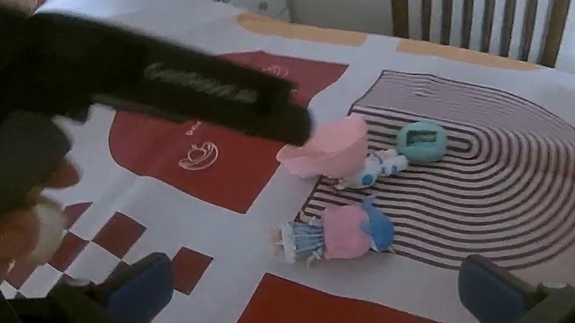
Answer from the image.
To push the round teal stand at column 421, row 141 out of the shot without it ever being centred, should the camera turn left or right? Left
If you stood in front of the camera looking at it, would the round teal stand at column 421, row 141 be on your left? Yes
